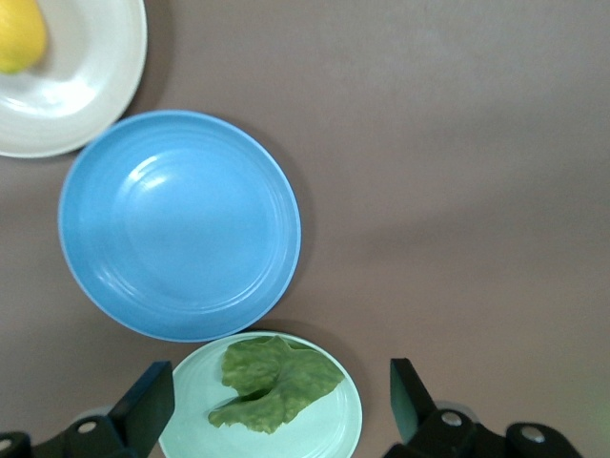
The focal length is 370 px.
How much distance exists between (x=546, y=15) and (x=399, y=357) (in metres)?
0.33

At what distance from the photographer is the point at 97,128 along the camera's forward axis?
11.55 inches

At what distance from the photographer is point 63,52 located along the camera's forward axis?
11.32 inches

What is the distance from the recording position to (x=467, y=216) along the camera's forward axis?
1.117 ft

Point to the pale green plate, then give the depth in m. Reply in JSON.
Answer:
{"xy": [334, 429], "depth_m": 0.376}

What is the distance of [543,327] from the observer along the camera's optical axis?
0.37 metres

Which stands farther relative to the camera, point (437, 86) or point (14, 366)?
point (14, 366)

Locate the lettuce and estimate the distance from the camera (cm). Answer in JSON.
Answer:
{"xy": [271, 383], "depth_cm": 36.2}

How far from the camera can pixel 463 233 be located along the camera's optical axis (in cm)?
34.4

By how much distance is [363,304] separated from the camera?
0.36 meters

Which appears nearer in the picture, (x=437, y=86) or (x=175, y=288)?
(x=437, y=86)

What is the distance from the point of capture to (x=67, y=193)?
0.30 metres

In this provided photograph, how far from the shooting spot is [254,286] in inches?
13.25

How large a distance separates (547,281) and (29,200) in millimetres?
489

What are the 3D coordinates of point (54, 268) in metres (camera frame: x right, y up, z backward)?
(-0.233, -0.035, -0.337)

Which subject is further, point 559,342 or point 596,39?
point 559,342

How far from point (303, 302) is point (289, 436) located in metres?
0.15

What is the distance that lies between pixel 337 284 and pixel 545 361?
0.782 feet

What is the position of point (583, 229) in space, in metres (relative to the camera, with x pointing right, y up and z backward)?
(0.264, 0.001, -0.349)
